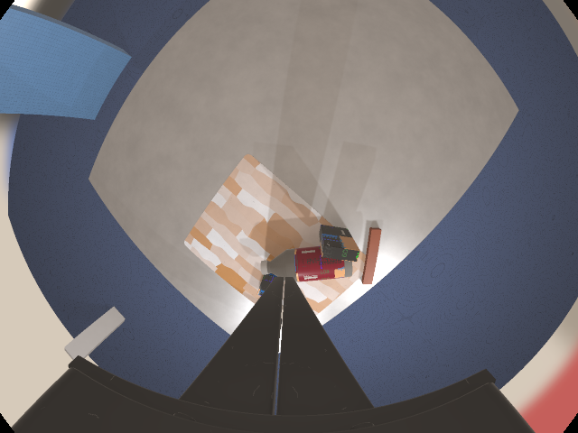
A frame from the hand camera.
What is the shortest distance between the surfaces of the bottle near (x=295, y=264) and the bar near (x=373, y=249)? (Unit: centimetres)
about 4 centimeters
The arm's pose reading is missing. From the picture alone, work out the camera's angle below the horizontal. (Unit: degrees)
about 76°
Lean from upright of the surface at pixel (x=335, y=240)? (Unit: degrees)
about 0°
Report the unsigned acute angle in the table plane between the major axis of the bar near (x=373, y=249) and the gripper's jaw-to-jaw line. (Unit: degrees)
about 89°
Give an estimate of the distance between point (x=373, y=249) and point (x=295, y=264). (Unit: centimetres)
about 17 centimeters
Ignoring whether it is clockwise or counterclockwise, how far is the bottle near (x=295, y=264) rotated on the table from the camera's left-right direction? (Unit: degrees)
about 8°
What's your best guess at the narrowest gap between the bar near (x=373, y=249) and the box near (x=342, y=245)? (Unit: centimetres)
about 5 centimeters
